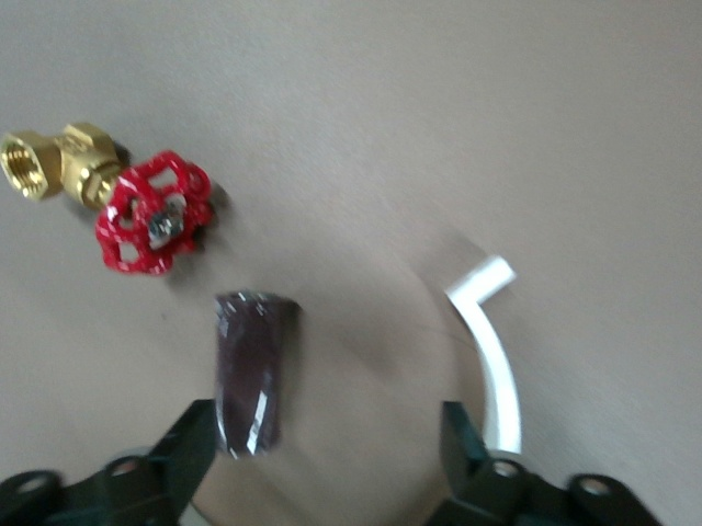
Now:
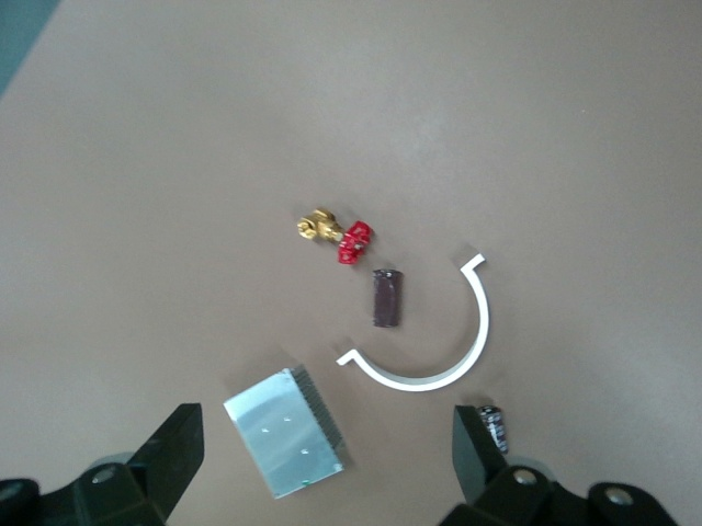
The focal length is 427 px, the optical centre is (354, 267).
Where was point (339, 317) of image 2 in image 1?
[131, 413]
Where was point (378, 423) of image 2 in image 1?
out of view
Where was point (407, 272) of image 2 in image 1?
[308, 301]
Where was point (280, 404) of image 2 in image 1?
out of view
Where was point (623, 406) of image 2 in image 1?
out of view
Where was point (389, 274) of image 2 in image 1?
[261, 306]
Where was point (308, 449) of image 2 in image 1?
out of view
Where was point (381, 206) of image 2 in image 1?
[246, 132]
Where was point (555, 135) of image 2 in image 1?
out of view
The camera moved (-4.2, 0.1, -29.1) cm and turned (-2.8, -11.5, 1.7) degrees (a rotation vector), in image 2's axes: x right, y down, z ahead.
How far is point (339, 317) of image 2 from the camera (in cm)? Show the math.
Match in image 1: (131, 413)
Lens distortion: small
Corrected for the turn = (131, 413) rotated by (2.8, 11.5, -1.7) degrees = (237, 385)
Parallax in x = 237 − 339 = -102 px
Pixels from centre = 237 − 354 = -117 px
Depth = (focal length × move right − pixels from centre × move ahead) ÷ parallax = (427 × (-4.2) − (-117) × (-29.1)) ÷ (-102) = (-1793.4 − 3404.7) ÷ (-102) = -5198.1 ÷ (-102) = 51.0 cm
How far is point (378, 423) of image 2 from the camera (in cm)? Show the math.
Match in image 1: out of view, so can't triangulate
Depth by eye ≈ 49.9 cm
